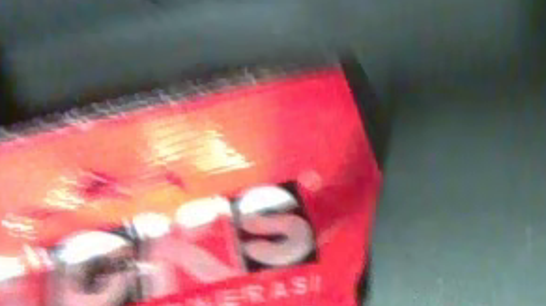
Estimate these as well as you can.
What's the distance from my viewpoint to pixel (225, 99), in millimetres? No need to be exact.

125 millimetres.

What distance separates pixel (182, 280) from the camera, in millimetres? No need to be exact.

115 millimetres.

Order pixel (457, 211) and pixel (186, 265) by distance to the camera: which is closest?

Pixel (186, 265).

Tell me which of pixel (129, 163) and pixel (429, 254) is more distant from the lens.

Pixel (429, 254).

